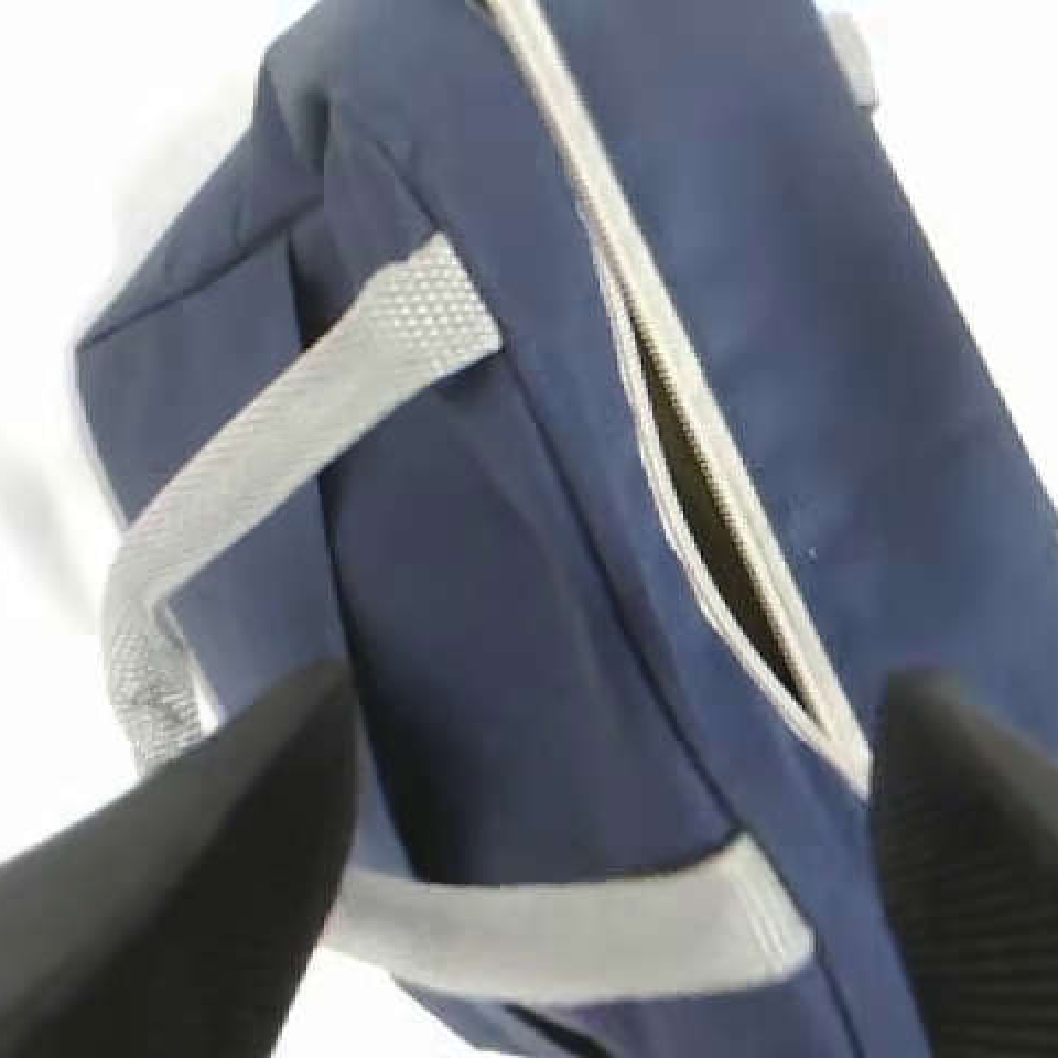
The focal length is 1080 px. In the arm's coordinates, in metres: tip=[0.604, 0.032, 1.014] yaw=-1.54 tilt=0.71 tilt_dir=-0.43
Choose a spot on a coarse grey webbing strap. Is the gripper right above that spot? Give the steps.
Coarse grey webbing strap: pixel (393, 926)
Going straight down, the gripper lands at: (344, 779)
Error right in the picture ≈ -0.009 m, after correcting for the viewing angle (in raw pixels, the point is right of the landing spot)
Error up in the picture ≈ -0.025 m
Picture right, in the arm's axes = (cos(yaw), sin(yaw)) = (cos(-1.54), sin(-1.54)) = (0.031, -1.000)
Picture up, in the arm's axes = (-sin(yaw), cos(yaw)) = (1.000, 0.031)
Move = error right · picture right + error up · picture up = -0.009 · (0.031, -1.000) + (-0.025) · (1.000, 0.031) = (-0.025, 0.008) m
Goal = tip + move = (0.604, 0.032) + (-0.025, 0.008) = (0.579, 0.040) m
Distance to move = √((-0.025)² + 0.008²) = 0.026 m
Lined up (within 0.02 m)? 0.026 ≥ 0.02, so no
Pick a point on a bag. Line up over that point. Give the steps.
Bag: pixel (545, 386)
Going straight down, the gripper lands at: (344, 779)
Error right in the picture ≈ -0.009 m, after correcting for the viewing angle (in raw pixels, the point is right of the landing spot)
Error up in the picture ≈ 0.047 m
Picture right, in the arm's axes = (cos(yaw), sin(yaw)) = (cos(-1.54), sin(-1.54)) = (0.031, -1.000)
Picture up, in the arm's axes = (-sin(yaw), cos(yaw)) = (1.000, 0.031)
Move = error right · picture right + error up · picture up = -0.009 · (0.031, -1.000) + 0.047 · (1.000, 0.031) = (0.047, 0.010) m
Goal = tip + move = (0.604, 0.032) + (0.047, 0.010) = (0.651, 0.042) m
Distance to move = √(0.047² + 0.010²) = 0.048 m
Lined up already (within 0.02 m)? 0.048 ≥ 0.02, so no
